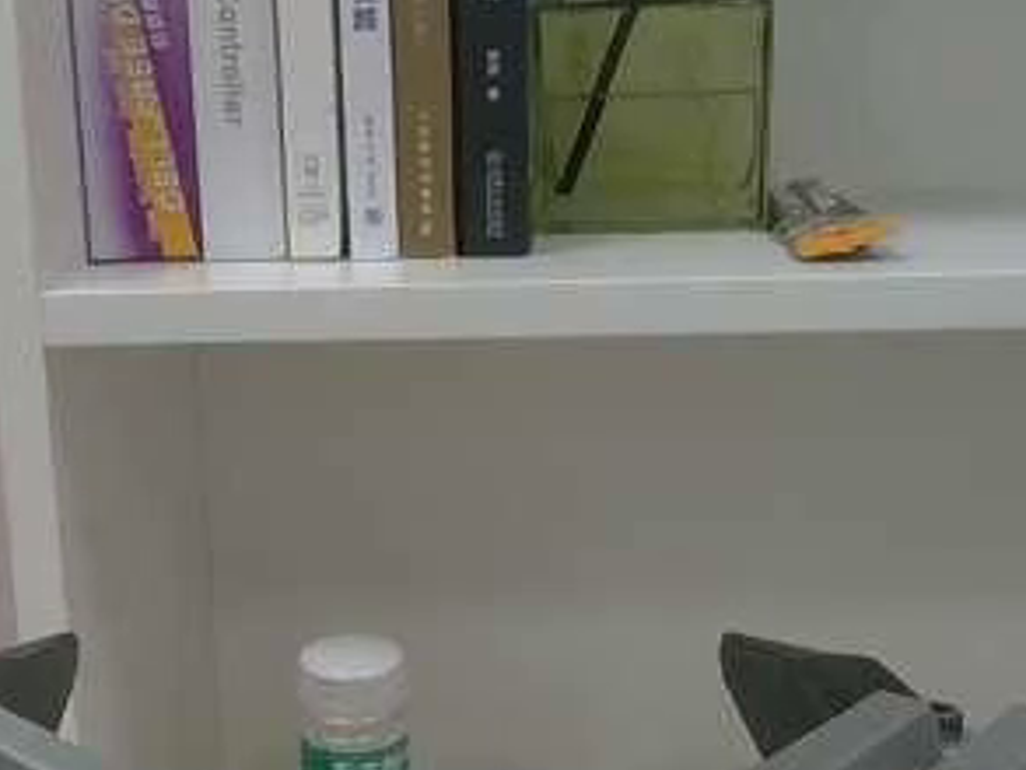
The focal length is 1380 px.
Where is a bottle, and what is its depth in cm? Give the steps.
Location: (351, 684)
Opposite edges: (307, 711), (405, 707)
Apparent size = sqrt((405 - 307)^2 + (711 - 707)^2) = 98 px
Physical size ≈ 3.6 cm
Depth = focal length * physical size / apparent size = 1380 * 3.6 / 98 = 50.7 cm
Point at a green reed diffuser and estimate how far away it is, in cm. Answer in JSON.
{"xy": [649, 82], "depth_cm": 52.8}
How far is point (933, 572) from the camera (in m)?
0.685
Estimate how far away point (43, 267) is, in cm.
46.0
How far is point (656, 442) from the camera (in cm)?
68.5
